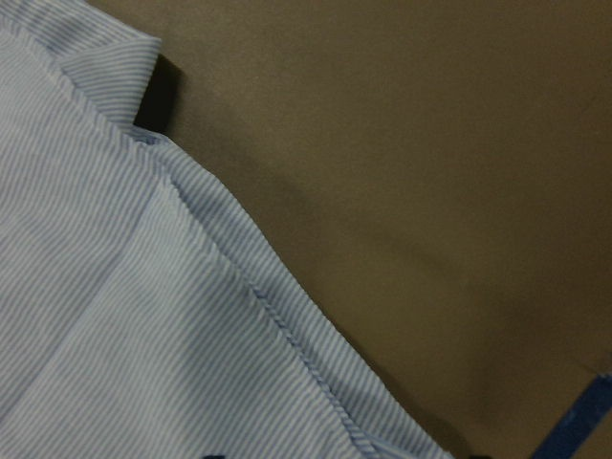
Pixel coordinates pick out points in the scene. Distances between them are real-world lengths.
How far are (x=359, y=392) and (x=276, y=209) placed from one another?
0.250 feet

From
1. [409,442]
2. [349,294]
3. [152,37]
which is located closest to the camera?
[409,442]

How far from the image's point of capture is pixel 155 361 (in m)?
0.162

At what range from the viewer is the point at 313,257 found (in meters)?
0.175

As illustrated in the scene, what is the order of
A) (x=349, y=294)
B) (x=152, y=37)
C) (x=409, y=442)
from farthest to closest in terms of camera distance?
1. (x=152, y=37)
2. (x=349, y=294)
3. (x=409, y=442)

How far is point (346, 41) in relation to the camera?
188 millimetres

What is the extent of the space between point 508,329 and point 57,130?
20.1cm

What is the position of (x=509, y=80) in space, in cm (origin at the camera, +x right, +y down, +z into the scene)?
(7.9, -5.8, 17.3)

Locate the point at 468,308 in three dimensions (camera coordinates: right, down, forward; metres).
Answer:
(0.059, 0.029, 0.162)

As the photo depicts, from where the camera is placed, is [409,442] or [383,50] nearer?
[409,442]

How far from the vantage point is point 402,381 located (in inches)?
6.37

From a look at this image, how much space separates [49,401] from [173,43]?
16.0cm

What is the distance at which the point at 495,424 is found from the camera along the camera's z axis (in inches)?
6.07

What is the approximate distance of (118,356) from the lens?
170 mm

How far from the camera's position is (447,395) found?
15.8 cm

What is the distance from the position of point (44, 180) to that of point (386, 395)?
6.68 inches

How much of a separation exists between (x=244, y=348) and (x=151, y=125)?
0.107 meters

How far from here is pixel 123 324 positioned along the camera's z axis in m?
0.173

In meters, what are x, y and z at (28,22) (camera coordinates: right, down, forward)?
(-0.136, -0.101, 0.215)

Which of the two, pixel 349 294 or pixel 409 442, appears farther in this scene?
pixel 349 294

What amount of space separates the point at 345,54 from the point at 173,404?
0.503ft

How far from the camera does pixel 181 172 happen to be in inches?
7.34
